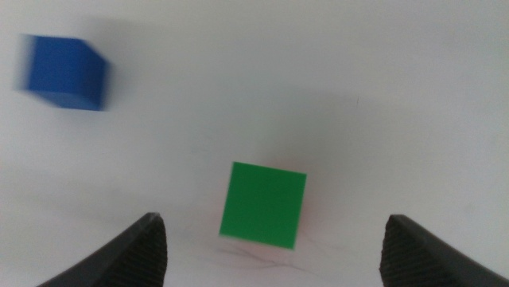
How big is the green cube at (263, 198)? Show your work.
Physical size ≈ 5.0 cm
Edge pixels: (256, 243), (269, 167)
Apparent size = √((269 − 256)² + (243 − 167)²) = 77 px
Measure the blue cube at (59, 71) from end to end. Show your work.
Physical size ≈ 7.4 cm
Edge pixels: (27, 69), (108, 76)
Apparent size = √((108 − 27)² + (76 − 69)²) = 81 px
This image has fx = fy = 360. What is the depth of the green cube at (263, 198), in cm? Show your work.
Distance from the camera = focal length × physical size / apparent size = 360 × 5.0 / 77 = 23.4 cm
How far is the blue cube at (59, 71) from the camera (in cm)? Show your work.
Distance from the camera = focal length × physical size / apparent size = 360 × 7.4 / 81 = 32.9 cm
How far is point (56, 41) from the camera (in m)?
0.32
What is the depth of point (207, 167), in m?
0.35
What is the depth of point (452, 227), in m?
0.33
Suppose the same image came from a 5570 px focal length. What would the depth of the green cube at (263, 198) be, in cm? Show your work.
Distance from the camera = focal length × physical size / apparent size = 5570 × 5.0 / 77 = 361.7 cm
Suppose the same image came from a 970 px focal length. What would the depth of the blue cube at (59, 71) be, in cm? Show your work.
Distance from the camera = focal length × physical size / apparent size = 970 × 7.4 / 81 = 88.6 cm
